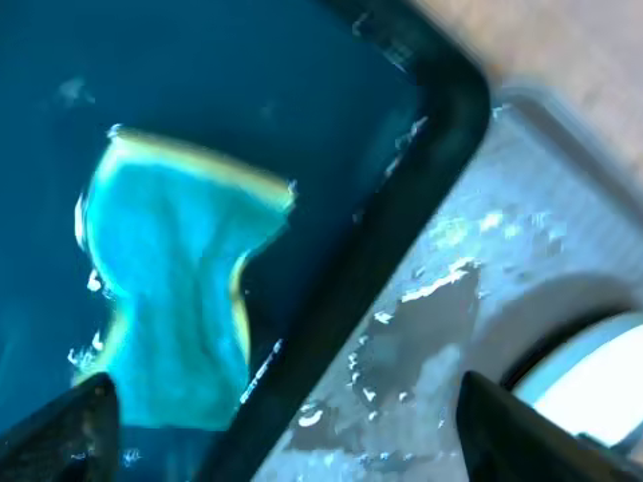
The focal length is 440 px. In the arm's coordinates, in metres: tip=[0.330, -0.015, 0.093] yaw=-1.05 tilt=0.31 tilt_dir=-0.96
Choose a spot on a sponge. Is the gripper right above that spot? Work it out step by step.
Sponge: pixel (174, 308)
Where the gripper would land: (224, 254)
Gap right in the image ≈ -0.020 m
Gap up in the image ≈ -0.021 m
Image right, in the arm's axes = (cos(yaw), sin(yaw)) = (cos(-1.05), sin(-1.05)) = (0.498, -0.867)
Image up, in the arm's axes = (-sin(yaw), cos(yaw)) = (0.867, 0.498)
Move = gap right · image right + gap up · image up = -0.020 · (0.498, -0.867) + (-0.021) · (0.867, 0.498) = (-0.028, 0.007) m
New position = tip + move = (0.330, -0.015) + (-0.028, 0.007) = (0.302, -0.008) m
Distance to move = √((-0.028)² + 0.007²) = 0.029 m
Lined up (within 0.02 m)? 0.029 ≥ 0.02, so no
